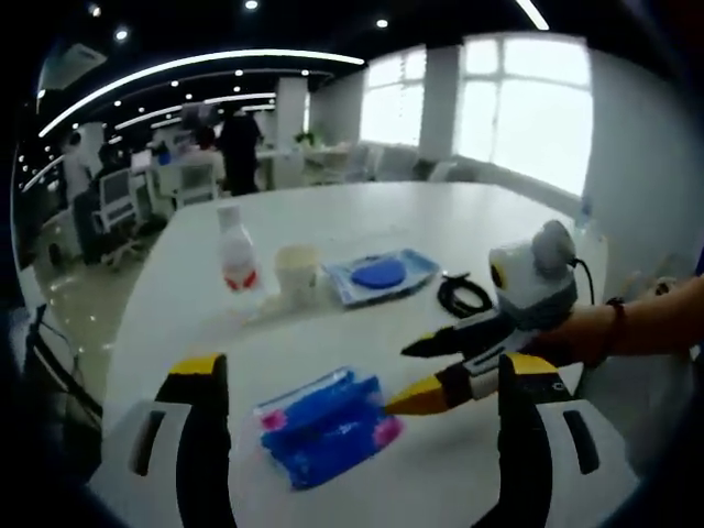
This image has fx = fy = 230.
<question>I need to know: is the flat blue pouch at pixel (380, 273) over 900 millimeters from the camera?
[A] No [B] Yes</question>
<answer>A</answer>
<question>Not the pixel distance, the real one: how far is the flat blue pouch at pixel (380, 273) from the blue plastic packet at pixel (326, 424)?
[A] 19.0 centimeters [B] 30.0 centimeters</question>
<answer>B</answer>
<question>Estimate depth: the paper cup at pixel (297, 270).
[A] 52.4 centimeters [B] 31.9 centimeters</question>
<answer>B</answer>
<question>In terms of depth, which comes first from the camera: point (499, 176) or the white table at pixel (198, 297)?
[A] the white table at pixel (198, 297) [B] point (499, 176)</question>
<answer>A</answer>
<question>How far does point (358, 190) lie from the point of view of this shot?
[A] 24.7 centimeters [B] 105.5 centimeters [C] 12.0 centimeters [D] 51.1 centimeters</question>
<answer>B</answer>
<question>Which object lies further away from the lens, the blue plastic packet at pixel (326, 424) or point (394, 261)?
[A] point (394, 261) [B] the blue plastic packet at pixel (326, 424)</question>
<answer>A</answer>
